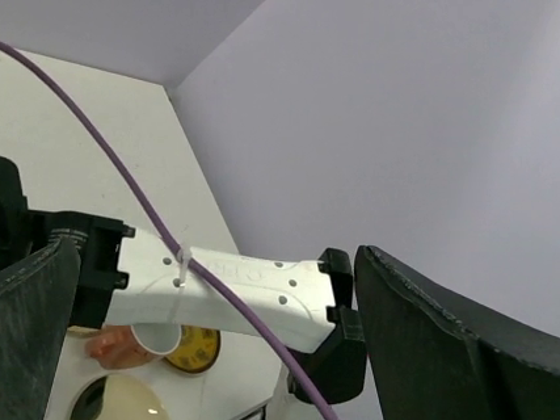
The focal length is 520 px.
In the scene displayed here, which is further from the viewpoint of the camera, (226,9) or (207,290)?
(226,9)

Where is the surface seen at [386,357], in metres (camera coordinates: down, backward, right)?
(0.034, -0.124, 0.025)

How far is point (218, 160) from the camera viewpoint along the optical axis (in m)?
1.133

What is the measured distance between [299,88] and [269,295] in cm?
68.8

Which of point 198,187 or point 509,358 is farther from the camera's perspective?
point 198,187

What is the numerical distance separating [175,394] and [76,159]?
0.405 meters

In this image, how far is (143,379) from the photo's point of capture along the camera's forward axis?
712mm

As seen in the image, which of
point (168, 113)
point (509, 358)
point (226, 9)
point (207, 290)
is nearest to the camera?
point (509, 358)

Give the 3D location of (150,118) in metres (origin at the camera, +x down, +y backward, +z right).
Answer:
(-0.190, -1.045, -0.271)

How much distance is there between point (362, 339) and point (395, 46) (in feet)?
2.160

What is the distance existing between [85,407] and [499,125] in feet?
2.407

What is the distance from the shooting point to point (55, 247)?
13.4cm

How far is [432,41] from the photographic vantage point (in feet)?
2.941

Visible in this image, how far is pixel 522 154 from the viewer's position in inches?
32.61

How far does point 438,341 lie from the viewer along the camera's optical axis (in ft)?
0.302

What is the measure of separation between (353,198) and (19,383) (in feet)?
2.913

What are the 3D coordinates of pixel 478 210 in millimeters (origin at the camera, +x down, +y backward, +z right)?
(0, -862, 320)

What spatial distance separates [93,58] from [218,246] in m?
0.441

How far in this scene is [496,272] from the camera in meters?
0.850

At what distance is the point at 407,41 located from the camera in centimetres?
91.7

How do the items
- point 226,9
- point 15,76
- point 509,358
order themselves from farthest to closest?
point 226,9, point 15,76, point 509,358

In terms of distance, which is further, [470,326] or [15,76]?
[15,76]

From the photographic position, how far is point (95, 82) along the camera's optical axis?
0.967 metres
